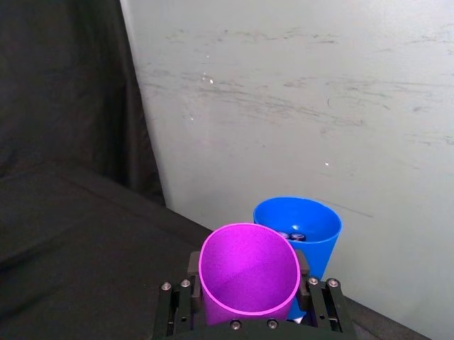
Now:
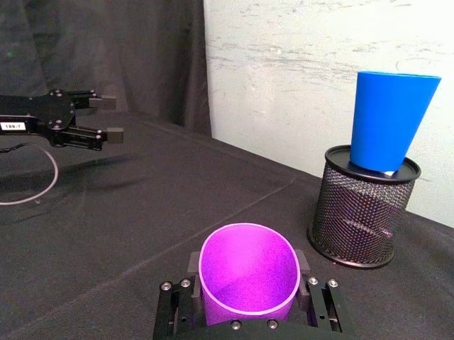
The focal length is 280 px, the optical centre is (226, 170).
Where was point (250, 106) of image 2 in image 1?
[191, 136]
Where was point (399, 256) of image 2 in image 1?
out of view
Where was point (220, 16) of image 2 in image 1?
[146, 41]
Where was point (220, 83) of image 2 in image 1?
[158, 111]
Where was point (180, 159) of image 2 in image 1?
[100, 243]
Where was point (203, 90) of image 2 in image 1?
[141, 120]
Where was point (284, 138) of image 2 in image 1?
[229, 170]
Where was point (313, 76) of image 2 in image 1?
[249, 108]
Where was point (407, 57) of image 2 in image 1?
[337, 94]
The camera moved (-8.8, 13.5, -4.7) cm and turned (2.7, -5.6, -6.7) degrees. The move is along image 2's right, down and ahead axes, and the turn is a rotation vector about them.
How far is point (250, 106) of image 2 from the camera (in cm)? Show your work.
In image 1: (191, 136)
Lens distortion: small
Corrected for the turn = (191, 136) rotated by (-2.7, 5.6, 6.7) degrees = (222, 147)
Shift in y = 147 − 106 = 41 px
Pixels from centre = 147 − 170 = -23 px
Depth = (focal length × move down − pixels from centre × move ahead) ÷ shift = (280 × 13.5 − (-23) × (-4.7)) ÷ 41 = (3780 − 108.1) ÷ 41 = 3671.9 ÷ 41 = 89.6 cm
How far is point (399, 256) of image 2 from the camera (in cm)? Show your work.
In image 1: out of view, so can't triangulate
Estimated depth ≈ 28.6 cm
